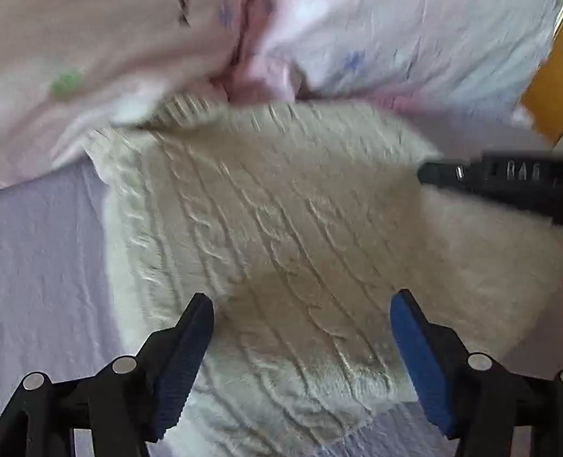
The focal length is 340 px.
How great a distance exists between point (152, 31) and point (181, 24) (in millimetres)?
21

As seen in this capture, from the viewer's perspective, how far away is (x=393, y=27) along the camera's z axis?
0.732ft

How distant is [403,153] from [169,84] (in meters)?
0.173

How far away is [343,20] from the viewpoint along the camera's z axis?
0.216 meters

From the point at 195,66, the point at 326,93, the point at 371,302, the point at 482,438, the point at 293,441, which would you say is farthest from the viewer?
the point at 326,93

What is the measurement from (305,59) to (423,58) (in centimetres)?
11.2

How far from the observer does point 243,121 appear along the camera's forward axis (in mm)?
222

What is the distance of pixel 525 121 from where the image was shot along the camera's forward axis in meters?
0.406

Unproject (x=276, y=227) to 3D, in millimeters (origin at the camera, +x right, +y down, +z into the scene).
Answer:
(-3, 0, 173)

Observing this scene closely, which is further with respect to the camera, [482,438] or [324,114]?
[324,114]

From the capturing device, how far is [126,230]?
15.6 cm

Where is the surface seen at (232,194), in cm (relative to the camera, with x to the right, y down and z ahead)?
(-2.6, -1.8, 17.9)

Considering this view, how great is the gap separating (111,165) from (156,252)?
6.6 cm

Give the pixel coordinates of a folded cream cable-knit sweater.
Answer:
[282, 270]

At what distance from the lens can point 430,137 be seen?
324mm

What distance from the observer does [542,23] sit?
23.8cm

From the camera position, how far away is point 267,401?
0.125 m

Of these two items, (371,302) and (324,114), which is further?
(324,114)
